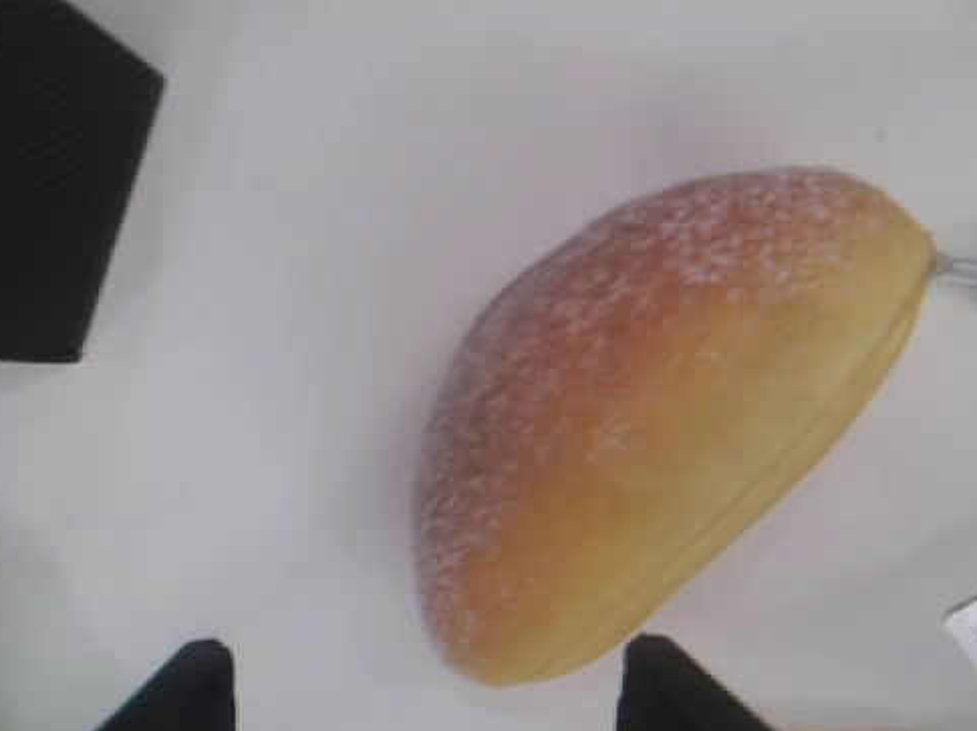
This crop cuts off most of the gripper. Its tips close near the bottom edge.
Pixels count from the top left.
The lateral shift required before the jaws line up with the bread @ (667, 371) is 4.3 cm to the right.
Looking through the camera, the bread @ (667, 371) is about 17.4 cm away.
In the tool frame, the bread @ (667, 371)'s up/down displacement from the approach line is 2.3 cm up.
